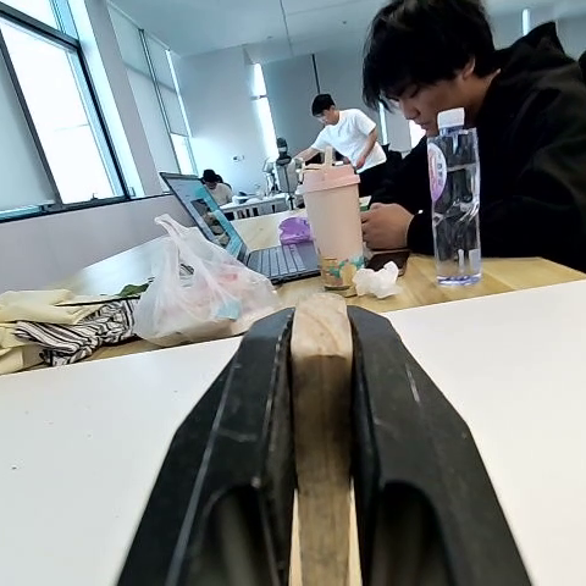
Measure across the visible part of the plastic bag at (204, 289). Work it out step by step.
Real size ≈ 17.1 cm
Edge pixels: (155, 278), (279, 306)
Size in the image = √((279 − 155)² + (306 − 278)²) = 127 px
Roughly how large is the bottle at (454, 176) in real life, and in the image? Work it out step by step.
Real size ≈ 22.0 cm
Edge pixels: (450, 110), (461, 283)
Size in the image = √((461 − 450)² + (283 − 110)²) = 173 px
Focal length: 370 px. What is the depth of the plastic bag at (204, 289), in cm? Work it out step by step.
Depth = focal length × real size / size in the image = 370 × 17.1 / 127 = 49.8 cm
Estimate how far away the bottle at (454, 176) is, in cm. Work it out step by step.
Depth = focal length × real size / size in the image = 370 × 22.0 / 173 = 47.1 cm
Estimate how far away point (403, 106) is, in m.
0.791
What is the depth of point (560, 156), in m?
0.567
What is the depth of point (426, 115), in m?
0.782
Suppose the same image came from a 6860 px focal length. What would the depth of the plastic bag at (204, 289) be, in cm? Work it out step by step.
Depth = focal length × real size / size in the image = 6860 × 17.1 / 127 = 923.7 cm
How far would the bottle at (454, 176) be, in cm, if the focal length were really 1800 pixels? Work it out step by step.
Depth = focal length × real size / size in the image = 1800 × 22.0 / 173 = 228.9 cm
